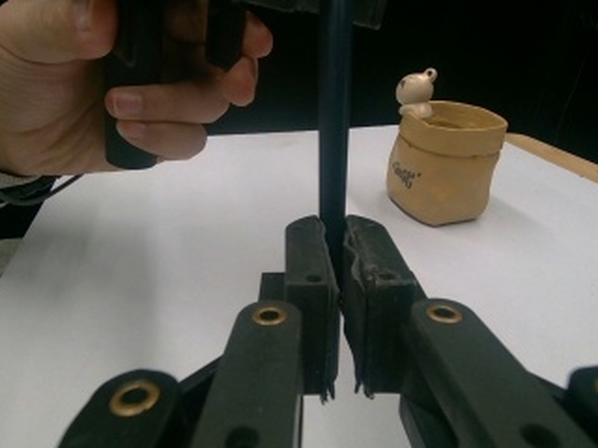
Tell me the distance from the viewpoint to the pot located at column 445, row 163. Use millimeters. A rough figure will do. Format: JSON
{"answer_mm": 285}
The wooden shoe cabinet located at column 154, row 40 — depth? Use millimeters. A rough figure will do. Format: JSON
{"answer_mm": null}
